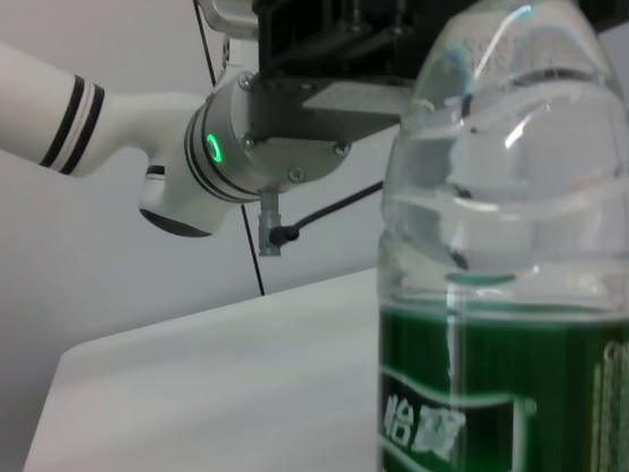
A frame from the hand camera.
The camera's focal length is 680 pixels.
Camera distance of the surface at (57, 402)? Measure in cm. Round it.
=> 62 cm.
Report the depth value at the surface at (297, 407). Measure in cm. Round it.
=> 53 cm.
How far off is the surface at (265, 453) from whoever took this picture? Measure in cm. Round it.
=> 48 cm.
Determine whether the surface at (188, 447) or the surface at (54, 23) is closer to the camera.
=> The surface at (188, 447).
Compute the depth of the surface at (64, 29) in camera coordinates. Measure in cm. Round it.
=> 70 cm.
For this image, determine the depth of the surface at (186, 343). Measure in cm. Round it.
=> 69 cm.
What's the spatial distance between the surface at (186, 343) and the surface at (54, 23)? Measure in cm. Round it.
=> 35 cm.
